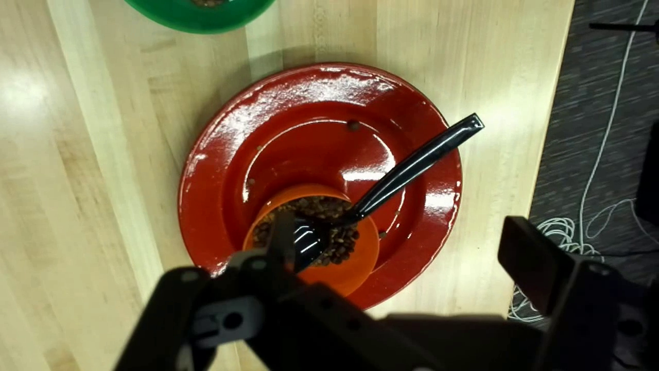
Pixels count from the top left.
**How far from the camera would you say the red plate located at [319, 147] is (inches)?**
13.4 inches

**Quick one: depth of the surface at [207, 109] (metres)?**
0.309 metres

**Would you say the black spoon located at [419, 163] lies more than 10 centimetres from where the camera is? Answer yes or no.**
Yes

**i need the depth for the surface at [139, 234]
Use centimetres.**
34.2 centimetres

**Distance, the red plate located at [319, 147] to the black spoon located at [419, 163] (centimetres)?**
9.9 centimetres

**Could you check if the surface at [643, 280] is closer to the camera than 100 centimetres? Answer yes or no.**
No

